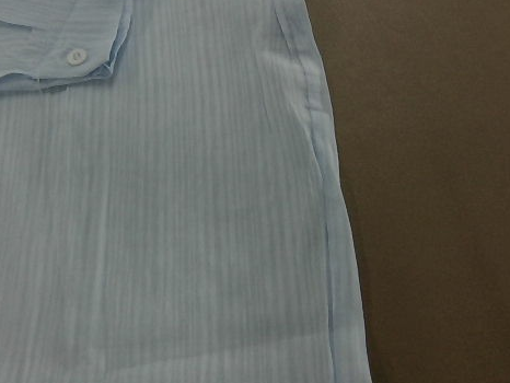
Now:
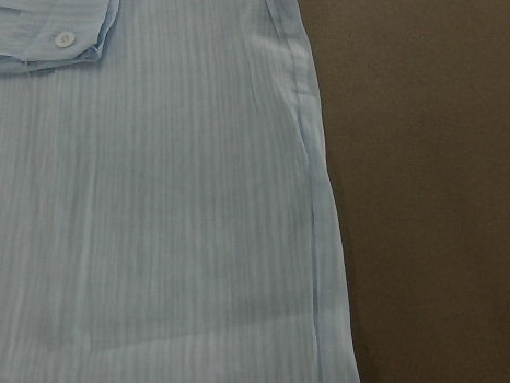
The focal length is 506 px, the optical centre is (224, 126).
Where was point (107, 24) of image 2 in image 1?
[119, 41]
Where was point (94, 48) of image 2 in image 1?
[106, 66]
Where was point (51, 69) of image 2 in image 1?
[63, 86]
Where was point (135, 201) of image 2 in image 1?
[148, 219]
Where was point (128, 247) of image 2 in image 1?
[142, 266]
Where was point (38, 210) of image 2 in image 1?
[52, 228]
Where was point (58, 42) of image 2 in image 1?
[70, 59]
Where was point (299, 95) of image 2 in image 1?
[311, 112]
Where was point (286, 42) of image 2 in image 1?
[298, 58]
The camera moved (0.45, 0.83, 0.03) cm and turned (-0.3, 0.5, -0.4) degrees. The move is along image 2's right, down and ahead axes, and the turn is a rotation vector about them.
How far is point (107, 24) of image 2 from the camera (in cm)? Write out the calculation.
In image 1: (119, 41)
Lens distortion: small
With the camera's turn undone = (119, 41) rotated by (0.3, -0.5, 0.4) degrees = (115, 37)
Parallax in y = 37 - 24 = 13 px
Pixels from centre = 37 - 126 = -89 px
Depth = (focal length * move down - pixels from centre * move ahead) / parallax = (506 * 0.83 - (-89) * 0.03) / 13 = (419.98 - (-2.67)) / 13 = 422.65 / 13 = 32.5 cm
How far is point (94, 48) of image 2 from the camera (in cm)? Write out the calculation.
In image 1: (106, 66)
Lens distortion: small
With the camera's turn undone = (106, 66) rotated by (0.3, -0.5, 0.4) degrees = (102, 62)
Parallax in y = 62 - 48 = 14 px
Pixels from centre = 62 - 126 = -64 px
Depth = (focal length * move down - pixels from centre * move ahead) / parallax = (506 * 0.83 - (-64) * 0.03) / 14 = (419.98 - (-1.92)) / 14 = 421.9 / 14 = 30.1 cm
